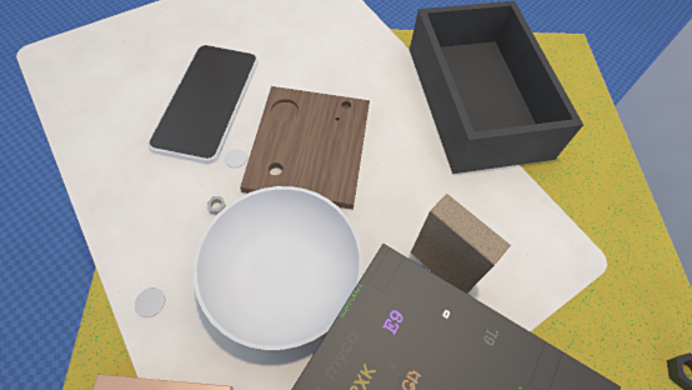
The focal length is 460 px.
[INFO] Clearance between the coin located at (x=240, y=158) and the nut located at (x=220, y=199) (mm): 38 mm
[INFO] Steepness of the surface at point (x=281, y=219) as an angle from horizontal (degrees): 37 deg
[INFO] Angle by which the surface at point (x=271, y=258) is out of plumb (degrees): 90 deg
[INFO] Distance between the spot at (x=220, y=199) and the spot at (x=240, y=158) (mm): 54 mm
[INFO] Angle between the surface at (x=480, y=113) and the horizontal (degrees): 0 deg
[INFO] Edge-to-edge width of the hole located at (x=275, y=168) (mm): 15 mm
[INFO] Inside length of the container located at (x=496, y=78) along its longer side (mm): 168 mm
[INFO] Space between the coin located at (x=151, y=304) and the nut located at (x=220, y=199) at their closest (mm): 81 mm
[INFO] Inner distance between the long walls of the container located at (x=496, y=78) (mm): 104 mm
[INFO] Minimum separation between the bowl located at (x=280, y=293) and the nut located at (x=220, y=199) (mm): 27 mm
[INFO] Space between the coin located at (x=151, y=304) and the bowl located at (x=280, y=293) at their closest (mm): 45 mm
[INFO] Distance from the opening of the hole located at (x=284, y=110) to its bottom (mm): 6 mm
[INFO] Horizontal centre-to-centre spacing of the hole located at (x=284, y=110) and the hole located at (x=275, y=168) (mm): 76 mm
